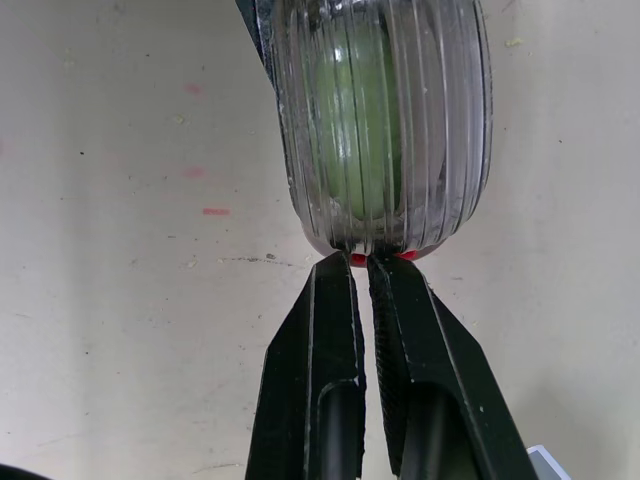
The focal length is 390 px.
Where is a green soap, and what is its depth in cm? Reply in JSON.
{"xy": [352, 92], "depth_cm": 7.6}
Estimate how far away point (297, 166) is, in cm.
8.8
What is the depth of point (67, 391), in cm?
17.9
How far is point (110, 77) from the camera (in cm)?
16.1
